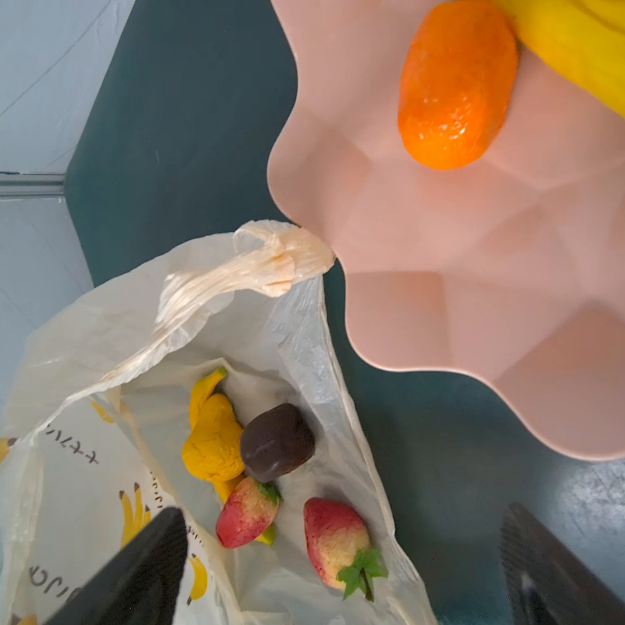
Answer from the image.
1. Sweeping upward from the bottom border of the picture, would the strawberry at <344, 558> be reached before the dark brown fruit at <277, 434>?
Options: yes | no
yes
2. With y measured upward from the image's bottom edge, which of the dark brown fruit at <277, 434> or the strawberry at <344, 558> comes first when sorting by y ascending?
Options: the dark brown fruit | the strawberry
the strawberry
